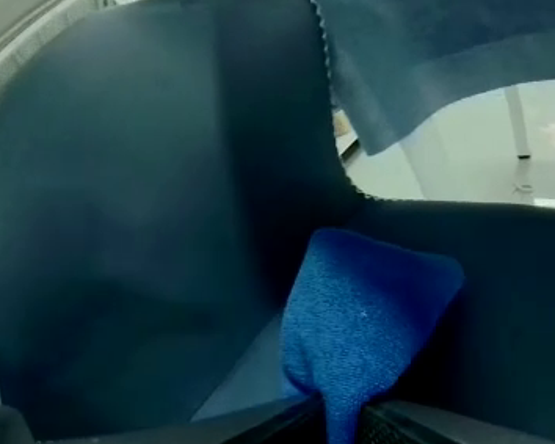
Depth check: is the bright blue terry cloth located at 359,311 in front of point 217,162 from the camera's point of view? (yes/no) Yes.
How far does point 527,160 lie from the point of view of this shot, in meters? Roughly 0.606 m.
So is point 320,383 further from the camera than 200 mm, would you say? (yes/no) No.
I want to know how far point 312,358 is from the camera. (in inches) Roughly 3.8 in from the viewpoint.
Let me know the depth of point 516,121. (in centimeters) Approximately 58.5 cm.
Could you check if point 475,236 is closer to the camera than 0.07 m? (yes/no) No.
